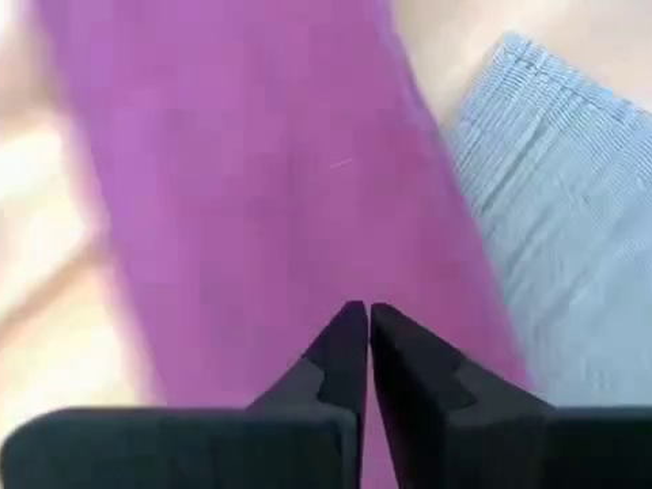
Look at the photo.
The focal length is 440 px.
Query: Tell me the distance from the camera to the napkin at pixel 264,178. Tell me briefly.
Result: Close to 0.164 m.
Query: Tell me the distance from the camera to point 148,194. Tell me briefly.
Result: Close to 0.173 m.
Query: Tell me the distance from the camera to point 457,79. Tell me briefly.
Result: Close to 0.151 m.
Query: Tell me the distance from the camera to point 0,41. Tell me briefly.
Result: Close to 0.185 m.
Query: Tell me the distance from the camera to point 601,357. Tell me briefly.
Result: Close to 0.144 m.
